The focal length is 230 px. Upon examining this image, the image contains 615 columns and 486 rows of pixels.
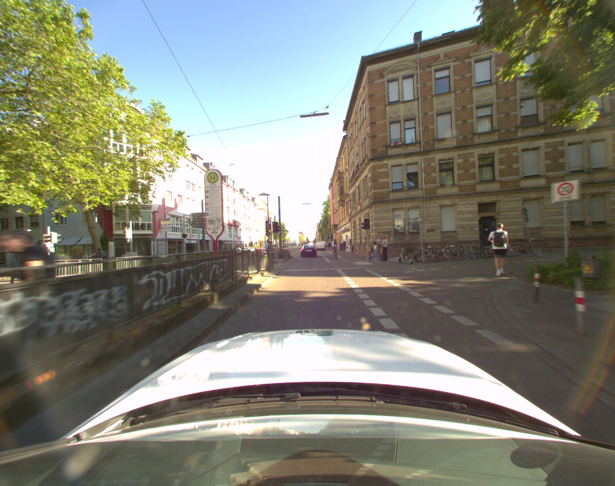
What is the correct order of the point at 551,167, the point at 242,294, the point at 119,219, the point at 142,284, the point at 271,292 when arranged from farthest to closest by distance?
the point at 119,219, the point at 551,167, the point at 271,292, the point at 242,294, the point at 142,284

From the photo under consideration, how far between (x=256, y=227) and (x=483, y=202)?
6817cm

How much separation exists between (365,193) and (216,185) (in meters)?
17.9

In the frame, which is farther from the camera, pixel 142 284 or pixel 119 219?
pixel 119 219

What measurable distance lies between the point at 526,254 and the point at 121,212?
1394 inches

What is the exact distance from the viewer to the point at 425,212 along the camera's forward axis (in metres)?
18.7

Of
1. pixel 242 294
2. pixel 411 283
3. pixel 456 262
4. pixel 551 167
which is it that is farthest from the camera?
pixel 551 167

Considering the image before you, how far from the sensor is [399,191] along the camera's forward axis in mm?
19228

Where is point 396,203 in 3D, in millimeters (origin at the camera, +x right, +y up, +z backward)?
(7134, 3151, -19361)

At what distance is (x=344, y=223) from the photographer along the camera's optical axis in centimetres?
3700

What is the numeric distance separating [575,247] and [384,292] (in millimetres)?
18798

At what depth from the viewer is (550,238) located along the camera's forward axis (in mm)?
16404

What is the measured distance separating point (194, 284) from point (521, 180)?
22.2m

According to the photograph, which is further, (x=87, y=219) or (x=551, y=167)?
(x=87, y=219)

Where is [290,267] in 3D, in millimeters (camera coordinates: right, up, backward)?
(-1345, -1576, -14309)

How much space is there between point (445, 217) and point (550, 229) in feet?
21.9

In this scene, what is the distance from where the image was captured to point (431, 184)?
61.0 feet

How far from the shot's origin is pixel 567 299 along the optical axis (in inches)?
205

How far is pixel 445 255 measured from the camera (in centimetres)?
1402

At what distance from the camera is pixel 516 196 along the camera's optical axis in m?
17.1

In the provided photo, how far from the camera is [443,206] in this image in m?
18.6

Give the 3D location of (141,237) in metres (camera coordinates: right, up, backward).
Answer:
(-20.27, 0.51, -27.35)

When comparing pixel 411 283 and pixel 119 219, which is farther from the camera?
pixel 119 219
